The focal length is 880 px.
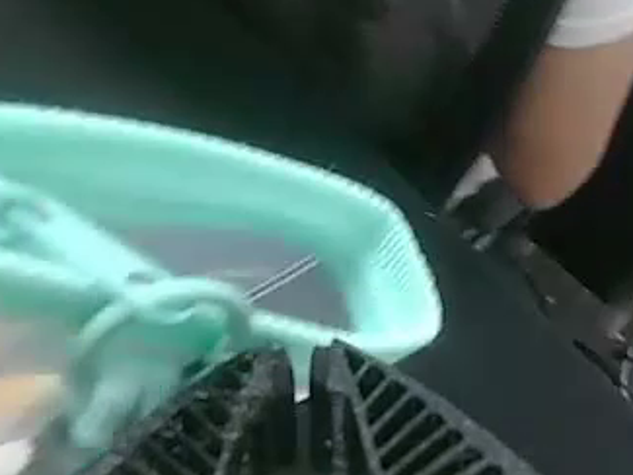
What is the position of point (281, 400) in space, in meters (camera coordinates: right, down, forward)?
(-0.005, 0.023, 0.126)

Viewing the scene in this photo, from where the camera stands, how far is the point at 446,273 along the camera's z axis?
0.482m

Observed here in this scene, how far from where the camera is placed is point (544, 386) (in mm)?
455

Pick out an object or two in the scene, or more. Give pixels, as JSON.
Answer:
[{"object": "pouch", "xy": [49, 183]}, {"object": "zipper", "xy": [304, 370]}]

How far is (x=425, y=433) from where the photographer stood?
0.360 feet

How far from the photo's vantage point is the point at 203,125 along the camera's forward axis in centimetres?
47.6

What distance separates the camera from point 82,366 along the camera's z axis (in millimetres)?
135

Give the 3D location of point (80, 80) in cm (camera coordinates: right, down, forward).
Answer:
(-11.9, -8.0, 45.9)

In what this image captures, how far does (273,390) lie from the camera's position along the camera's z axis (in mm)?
124

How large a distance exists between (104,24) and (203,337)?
15.73 inches

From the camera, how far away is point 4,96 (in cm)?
43.1

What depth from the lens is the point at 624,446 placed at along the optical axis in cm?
45.0
